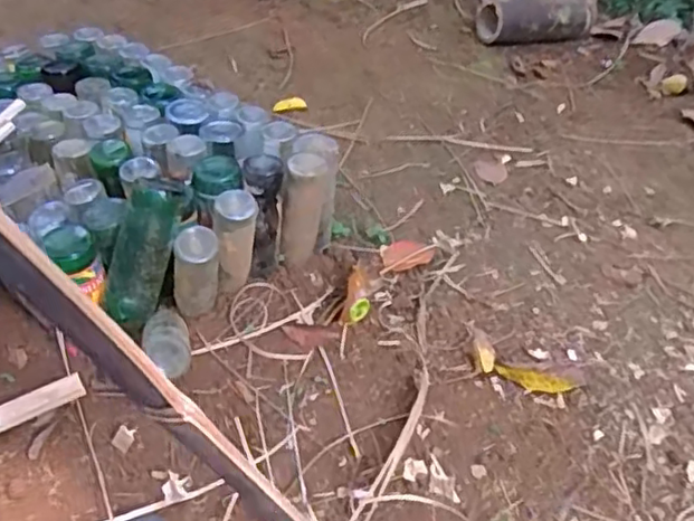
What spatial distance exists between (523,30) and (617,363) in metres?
0.952

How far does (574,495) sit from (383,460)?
0.223m

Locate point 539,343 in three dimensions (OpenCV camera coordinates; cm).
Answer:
(26.4, 11.6, 106.2)

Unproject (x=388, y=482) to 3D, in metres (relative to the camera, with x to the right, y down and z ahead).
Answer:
(0.044, 0.260, 0.861)

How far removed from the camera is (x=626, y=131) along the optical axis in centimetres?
151.3

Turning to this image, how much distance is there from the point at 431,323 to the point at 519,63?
0.867 metres

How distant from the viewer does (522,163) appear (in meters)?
1.392

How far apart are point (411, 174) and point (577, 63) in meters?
0.651

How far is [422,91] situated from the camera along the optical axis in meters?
1.543

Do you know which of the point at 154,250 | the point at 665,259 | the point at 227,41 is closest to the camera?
the point at 154,250

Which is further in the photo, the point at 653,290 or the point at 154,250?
the point at 653,290

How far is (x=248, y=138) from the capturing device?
1.087 m

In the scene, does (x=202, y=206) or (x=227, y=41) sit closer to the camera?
(x=202, y=206)

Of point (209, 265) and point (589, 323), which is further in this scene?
point (589, 323)

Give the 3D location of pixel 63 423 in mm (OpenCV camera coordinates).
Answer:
(-370, 212, 882)

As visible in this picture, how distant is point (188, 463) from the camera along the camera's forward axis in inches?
34.12

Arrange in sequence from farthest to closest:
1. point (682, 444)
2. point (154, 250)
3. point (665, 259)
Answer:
point (665, 259) > point (682, 444) > point (154, 250)

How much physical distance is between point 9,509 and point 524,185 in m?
0.997

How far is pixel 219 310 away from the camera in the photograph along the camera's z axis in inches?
39.25

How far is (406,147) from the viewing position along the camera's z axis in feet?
4.592

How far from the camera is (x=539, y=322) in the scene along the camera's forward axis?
1.094 meters

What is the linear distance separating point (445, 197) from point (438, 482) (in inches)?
22.52

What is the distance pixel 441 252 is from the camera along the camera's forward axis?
3.880 ft
